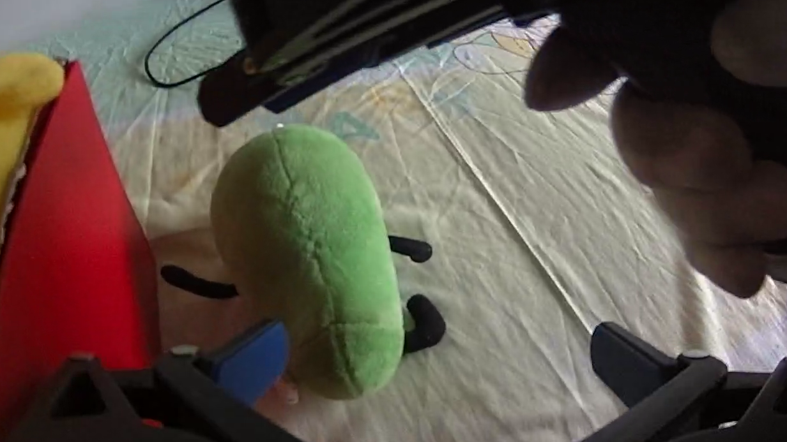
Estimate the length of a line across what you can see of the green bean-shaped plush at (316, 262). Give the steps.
True span ≈ 6.6 cm
Endpoints: (246, 301), (385, 226)
Apparent span = √((385 - 246)² + (301 - 226)²) = 158 px
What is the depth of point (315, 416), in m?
0.184
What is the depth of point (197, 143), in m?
0.295
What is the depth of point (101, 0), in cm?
42.8
